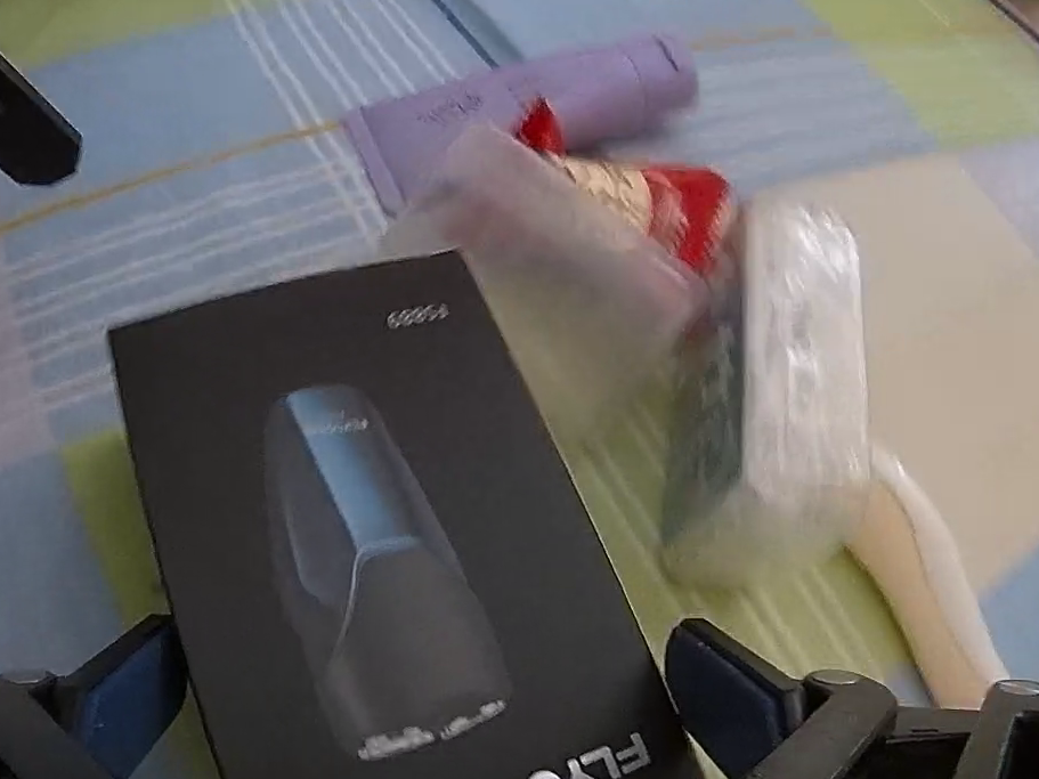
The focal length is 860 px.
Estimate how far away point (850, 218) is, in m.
0.27
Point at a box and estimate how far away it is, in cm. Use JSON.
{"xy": [427, 676], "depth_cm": 13.6}
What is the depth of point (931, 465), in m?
0.23
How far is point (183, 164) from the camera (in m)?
0.24
